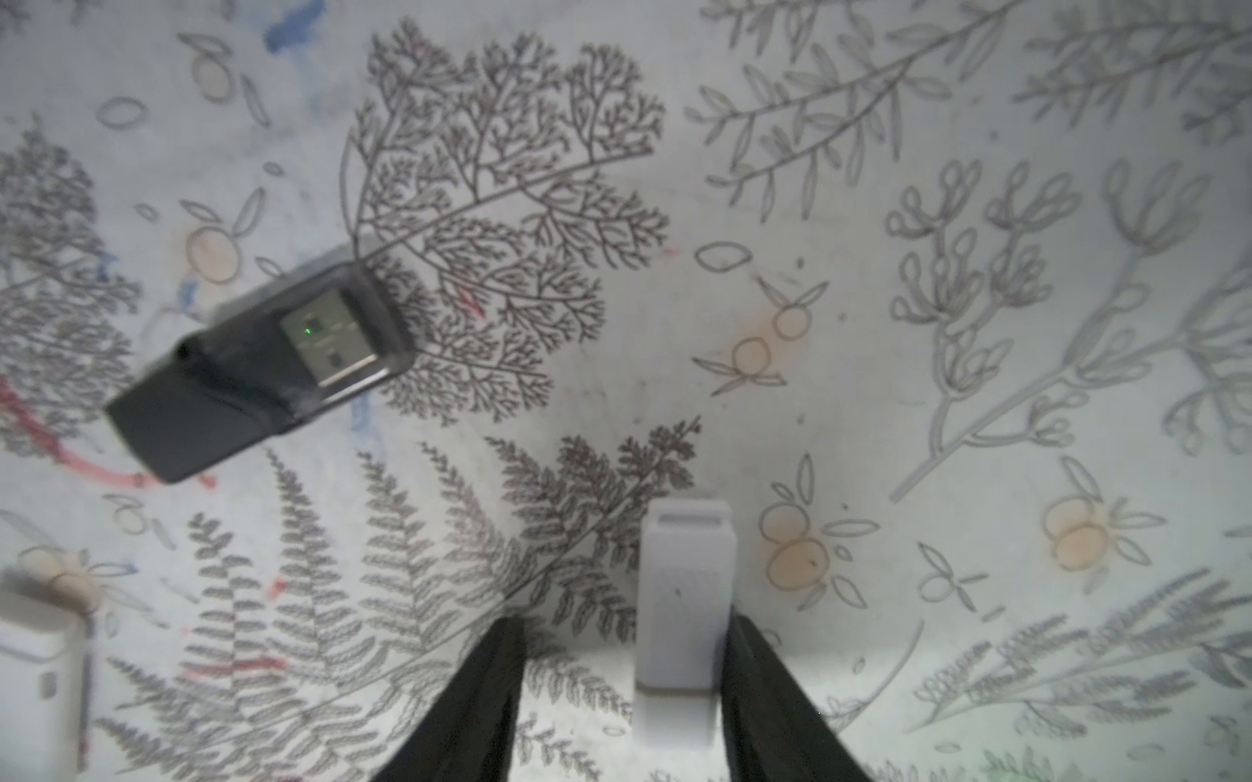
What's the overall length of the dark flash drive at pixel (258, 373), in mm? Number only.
54
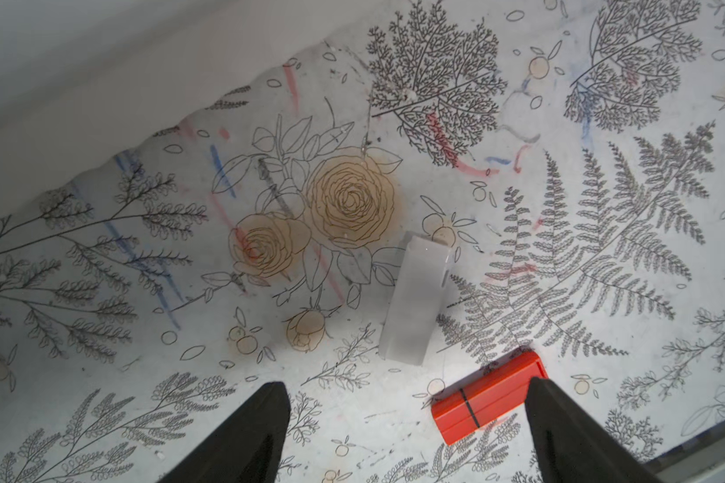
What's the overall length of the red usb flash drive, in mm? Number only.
53
